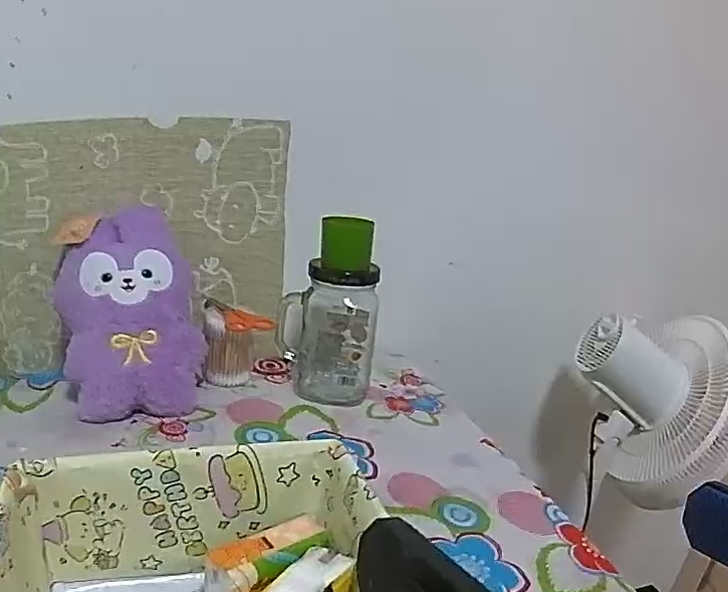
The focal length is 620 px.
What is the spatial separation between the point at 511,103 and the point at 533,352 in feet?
1.189

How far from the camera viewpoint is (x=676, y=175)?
3.124 feet

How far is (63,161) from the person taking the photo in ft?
1.944

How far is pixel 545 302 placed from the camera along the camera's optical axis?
2.951 feet

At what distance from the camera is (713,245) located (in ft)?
3.405

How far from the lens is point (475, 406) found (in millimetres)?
899

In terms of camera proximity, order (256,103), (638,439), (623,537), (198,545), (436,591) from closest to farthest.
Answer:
(436,591), (198,545), (256,103), (638,439), (623,537)

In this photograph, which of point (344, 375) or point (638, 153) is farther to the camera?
point (638, 153)

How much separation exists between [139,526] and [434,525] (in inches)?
9.20

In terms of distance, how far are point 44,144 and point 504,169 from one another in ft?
1.847

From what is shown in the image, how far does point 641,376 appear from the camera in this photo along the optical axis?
0.768 metres

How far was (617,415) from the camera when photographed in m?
0.807

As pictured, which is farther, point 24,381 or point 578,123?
point 578,123

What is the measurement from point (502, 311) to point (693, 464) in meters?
0.339

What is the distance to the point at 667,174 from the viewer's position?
0.942 metres

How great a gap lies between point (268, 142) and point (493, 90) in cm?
31.0

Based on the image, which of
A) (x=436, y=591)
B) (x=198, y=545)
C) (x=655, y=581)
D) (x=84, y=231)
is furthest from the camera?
(x=655, y=581)

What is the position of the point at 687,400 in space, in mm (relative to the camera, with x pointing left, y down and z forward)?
(-456, 111, 769)

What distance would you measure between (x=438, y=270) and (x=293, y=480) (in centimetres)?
50.3

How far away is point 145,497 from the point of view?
0.315 metres

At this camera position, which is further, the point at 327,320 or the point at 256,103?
the point at 256,103

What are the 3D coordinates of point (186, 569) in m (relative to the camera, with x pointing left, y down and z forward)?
(0.104, 0.164, 0.334)

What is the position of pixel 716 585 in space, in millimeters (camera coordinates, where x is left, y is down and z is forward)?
(-861, 574, 1153)
